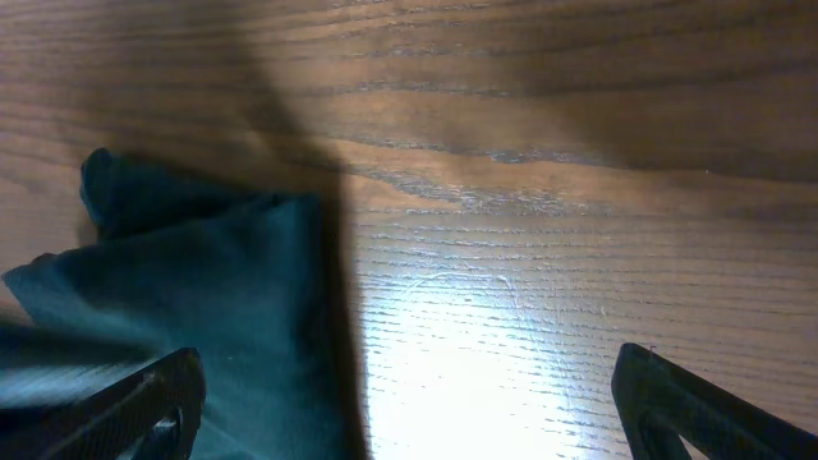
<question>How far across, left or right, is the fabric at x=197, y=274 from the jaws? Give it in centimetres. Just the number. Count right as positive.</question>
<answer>-9.7</answer>
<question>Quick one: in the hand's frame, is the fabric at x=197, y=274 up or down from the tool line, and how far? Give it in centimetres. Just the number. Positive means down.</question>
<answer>2.8</answer>
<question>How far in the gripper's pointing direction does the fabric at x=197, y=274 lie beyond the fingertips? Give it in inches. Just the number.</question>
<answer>3.7</answer>
